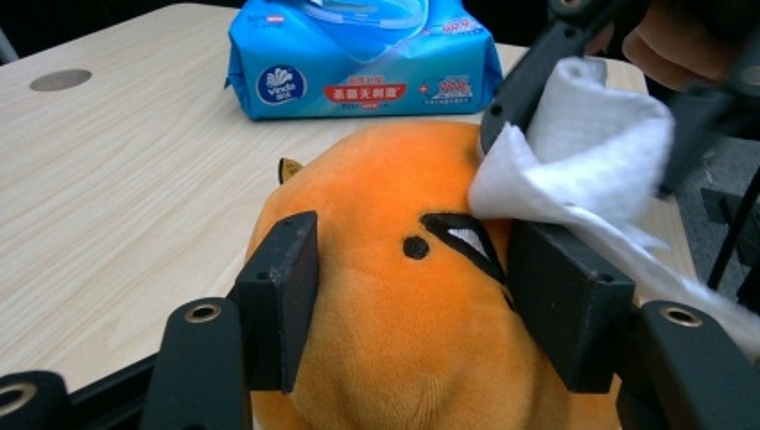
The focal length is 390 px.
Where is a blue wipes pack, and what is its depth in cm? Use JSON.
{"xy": [334, 58], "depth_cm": 27.0}
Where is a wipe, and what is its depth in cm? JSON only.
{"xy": [570, 174], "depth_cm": 8.9}
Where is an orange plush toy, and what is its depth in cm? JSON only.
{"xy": [423, 359], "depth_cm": 9.0}
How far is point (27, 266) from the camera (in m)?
0.20
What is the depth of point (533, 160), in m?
0.10
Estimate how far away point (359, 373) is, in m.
0.09
